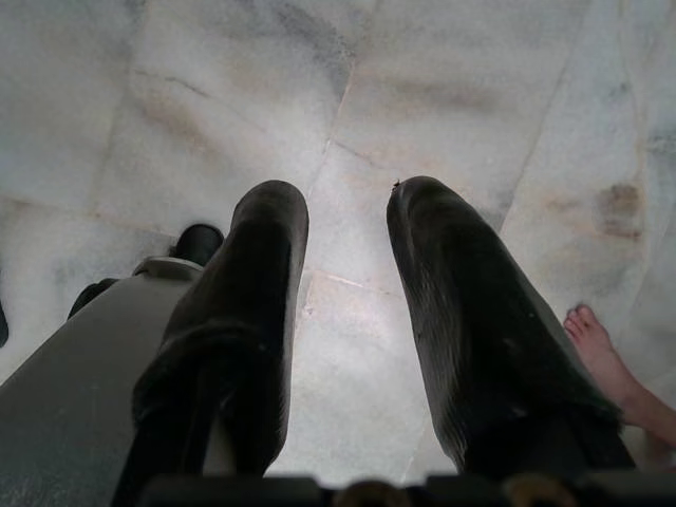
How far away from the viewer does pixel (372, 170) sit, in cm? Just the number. 64.5
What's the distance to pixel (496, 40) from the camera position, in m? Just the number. 0.654
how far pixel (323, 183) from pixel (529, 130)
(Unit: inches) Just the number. 13.7
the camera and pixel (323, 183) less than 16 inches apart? No.
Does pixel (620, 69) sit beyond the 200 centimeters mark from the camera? No.
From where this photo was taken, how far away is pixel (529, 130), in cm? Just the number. 68.6
